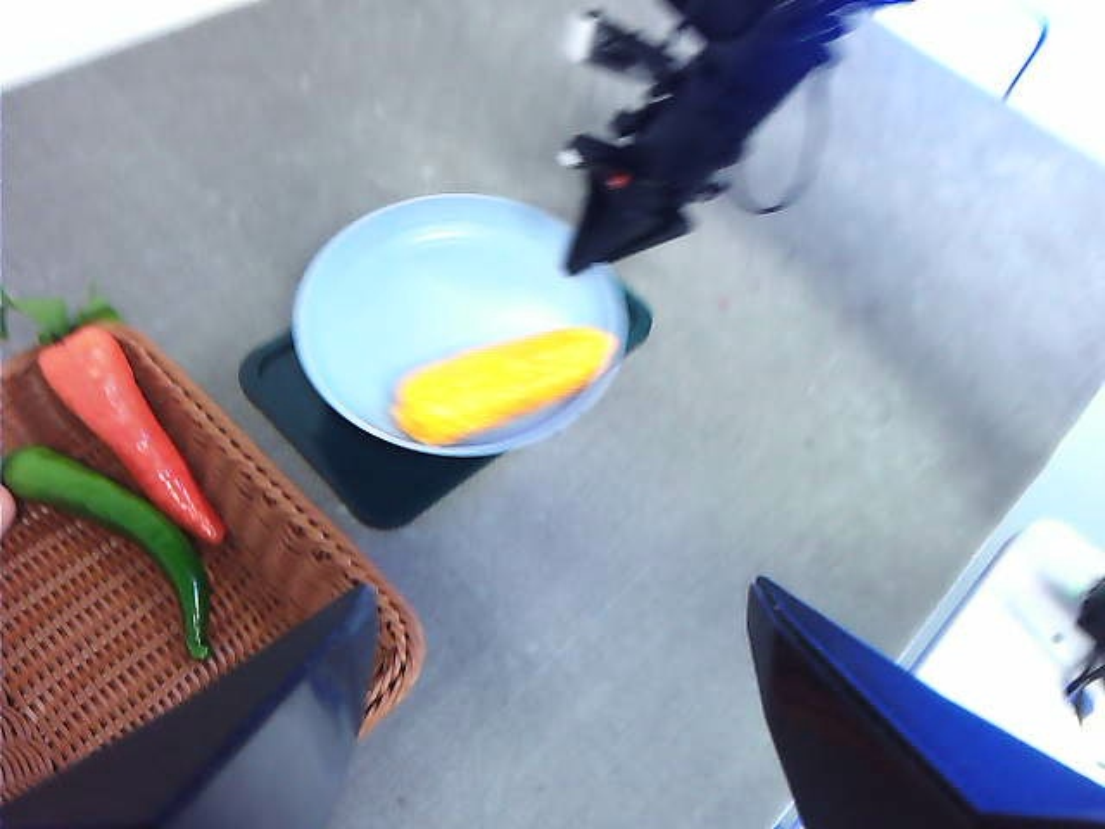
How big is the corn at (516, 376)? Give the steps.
True span ≈ 16.2 cm
Edge pixels: (396, 420), (618, 341)
Span in the image = √((618 - 396)² + (420 - 341)²) = 236 px
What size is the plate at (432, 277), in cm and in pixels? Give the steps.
True span ≈ 23.4 cm
Edge pixels: (292, 324), (627, 324)
Span in the image = 627 - 292 = 335 px
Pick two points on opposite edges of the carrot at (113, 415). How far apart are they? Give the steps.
True span ≈ 11.7 cm
Edge pixels: (67, 335), (173, 519)
Span in the image = √((173 - 67)² + (519 - 335)²) = 212 px
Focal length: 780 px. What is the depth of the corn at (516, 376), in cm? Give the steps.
Distance = focal length · true span / span in the image = 780 · 16.2 / 236 = 53.5 cm
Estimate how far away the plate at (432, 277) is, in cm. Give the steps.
Distance = focal length · true span / span in the image = 780 · 23.4 / 335 = 54.5 cm
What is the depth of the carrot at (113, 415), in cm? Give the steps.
Distance = focal length · true span / span in the image = 780 · 11.7 / 212 = 43.0 cm
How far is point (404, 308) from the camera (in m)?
0.57
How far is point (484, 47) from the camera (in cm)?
77.5
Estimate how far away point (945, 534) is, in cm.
54.6
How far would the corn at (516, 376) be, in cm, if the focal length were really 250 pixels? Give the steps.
Distance = focal length · true span / span in the image = 250 · 16.2 / 236 = 17.2 cm
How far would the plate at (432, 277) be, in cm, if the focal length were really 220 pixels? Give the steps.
Distance = focal length · true span / span in the image = 220 · 23.4 / 335 = 15.4 cm
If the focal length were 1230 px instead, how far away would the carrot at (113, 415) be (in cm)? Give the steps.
Distance = focal length · true span / span in the image = 1230 · 11.7 / 212 = 67.9 cm
